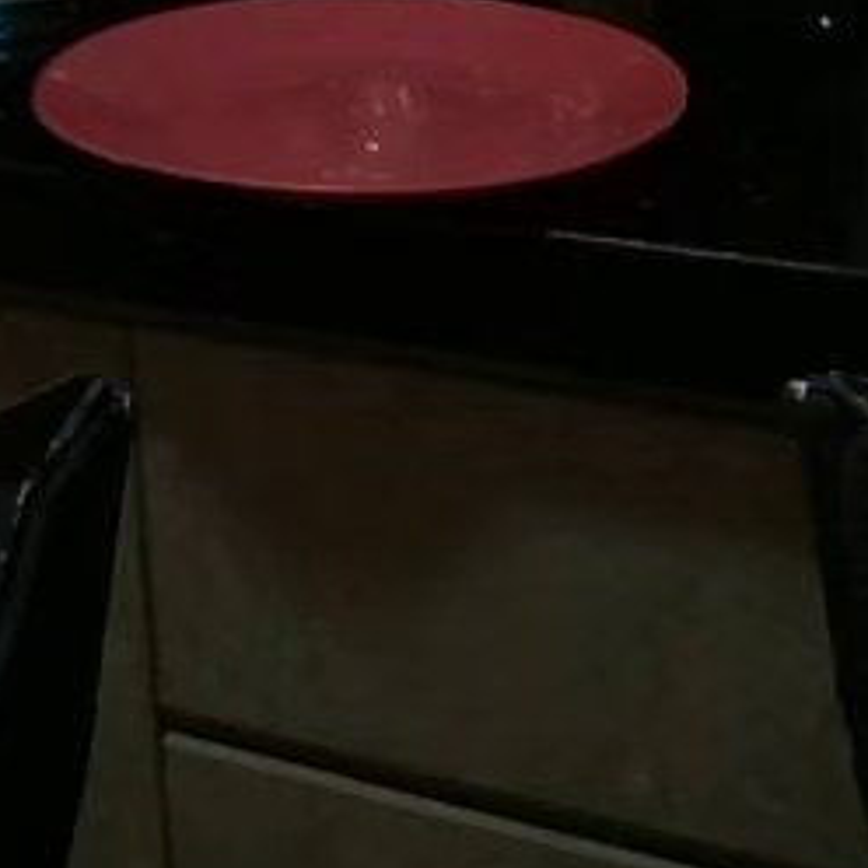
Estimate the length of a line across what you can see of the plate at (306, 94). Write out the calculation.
True size: about 20.8 cm
Endpoints: (36, 94), (684, 94)
Size in the image = 684 - 36 = 648 px
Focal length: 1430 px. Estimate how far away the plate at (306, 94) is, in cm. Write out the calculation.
Distance from the camera = focal length * true size / size in the image = 1430 * 20.8 / 648 = 45.9 cm
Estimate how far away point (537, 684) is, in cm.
48.6
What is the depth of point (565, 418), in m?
0.440
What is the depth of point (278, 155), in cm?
44.2
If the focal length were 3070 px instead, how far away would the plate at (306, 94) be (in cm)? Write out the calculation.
Distance from the camera = focal length * true size / size in the image = 3070 * 20.8 / 648 = 98.5 cm
